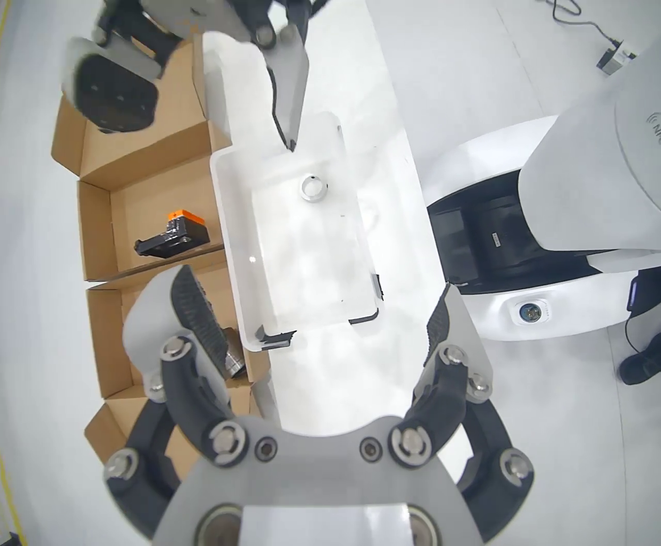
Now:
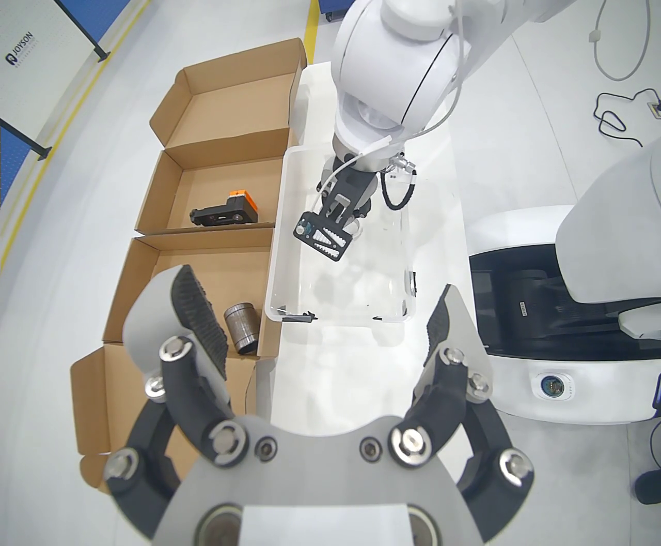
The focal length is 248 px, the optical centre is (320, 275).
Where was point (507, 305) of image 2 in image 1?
[480, 238]
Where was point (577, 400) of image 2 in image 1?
[555, 319]
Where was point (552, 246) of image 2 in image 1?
[518, 171]
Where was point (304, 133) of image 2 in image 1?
[227, 116]
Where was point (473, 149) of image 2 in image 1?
[424, 64]
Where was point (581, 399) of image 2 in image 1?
[559, 318]
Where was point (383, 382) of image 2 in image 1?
[372, 369]
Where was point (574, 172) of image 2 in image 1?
[533, 72]
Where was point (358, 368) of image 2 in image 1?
[347, 362]
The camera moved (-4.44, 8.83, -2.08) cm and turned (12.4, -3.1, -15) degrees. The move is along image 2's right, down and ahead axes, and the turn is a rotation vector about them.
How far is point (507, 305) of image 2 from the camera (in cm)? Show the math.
Match in image 1: (480, 238)
Lens distortion: small
Corrected for the turn = (480, 238) rotated by (-12.4, 3.1, 15) degrees = (499, 338)
Parallax in y = 338 - 305 = 33 px
Pixels from centre = 338 - 275 = 63 px
Depth = (focal length * move down - pixels from centre * move ahead) / parallax = (248 * 8.83 - 63 * (-2.08)) / 33 = (2189.84 - (-131.04)) / 33 = 2320.88 / 33 = 70.3 cm
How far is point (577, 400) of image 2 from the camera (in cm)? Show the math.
Match in image 1: (555, 319)
Lens distortion: too large to triangulate
Depth ~ 50.8 cm
